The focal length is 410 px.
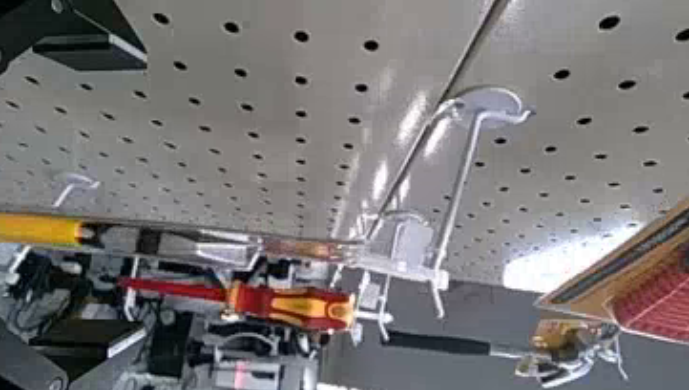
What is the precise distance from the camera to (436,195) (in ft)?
1.039

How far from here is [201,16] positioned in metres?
0.172

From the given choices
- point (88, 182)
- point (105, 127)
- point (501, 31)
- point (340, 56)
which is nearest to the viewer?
point (501, 31)

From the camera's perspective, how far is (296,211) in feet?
1.230

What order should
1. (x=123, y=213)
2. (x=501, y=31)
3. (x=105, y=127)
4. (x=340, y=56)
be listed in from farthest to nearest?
1. (x=123, y=213)
2. (x=105, y=127)
3. (x=340, y=56)
4. (x=501, y=31)

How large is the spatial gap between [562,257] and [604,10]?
1.075ft

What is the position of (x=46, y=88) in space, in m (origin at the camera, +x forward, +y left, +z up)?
(0.233, 0.172, 0.061)

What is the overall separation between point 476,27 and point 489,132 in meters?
0.079

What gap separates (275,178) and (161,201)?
14.3cm

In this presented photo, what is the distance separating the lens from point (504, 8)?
15.4cm

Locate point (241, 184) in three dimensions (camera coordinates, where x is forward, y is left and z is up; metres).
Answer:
(0.333, 0.084, 0.009)

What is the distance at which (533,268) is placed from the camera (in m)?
0.471

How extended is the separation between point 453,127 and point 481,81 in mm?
41

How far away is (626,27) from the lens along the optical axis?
15.6 centimetres

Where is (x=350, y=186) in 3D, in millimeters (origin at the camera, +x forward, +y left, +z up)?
(317, -4, 7)

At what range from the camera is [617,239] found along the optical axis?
35.9cm

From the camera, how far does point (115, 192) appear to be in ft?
1.225

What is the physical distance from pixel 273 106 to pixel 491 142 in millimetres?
126

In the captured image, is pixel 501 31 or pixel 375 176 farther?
pixel 375 176

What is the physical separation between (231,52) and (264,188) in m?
0.159

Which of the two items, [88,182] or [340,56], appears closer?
[340,56]

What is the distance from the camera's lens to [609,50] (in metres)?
0.167
